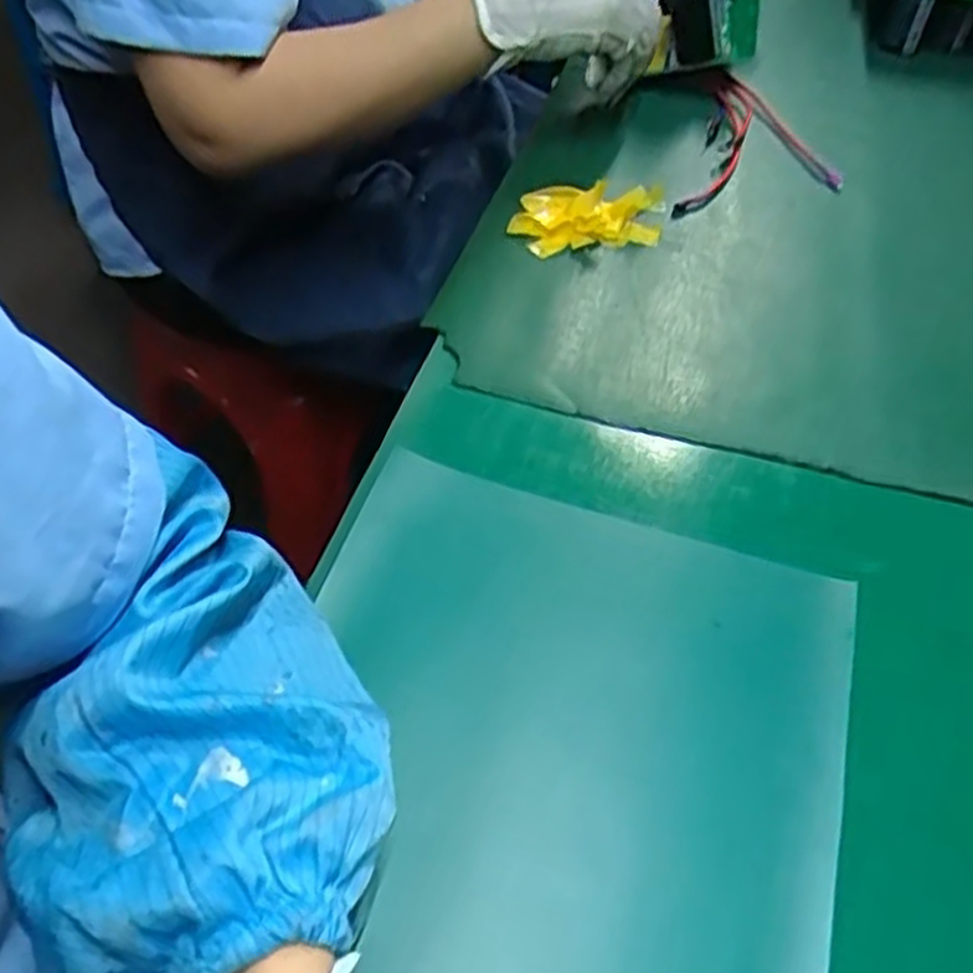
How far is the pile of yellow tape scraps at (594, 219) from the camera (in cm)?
57.6
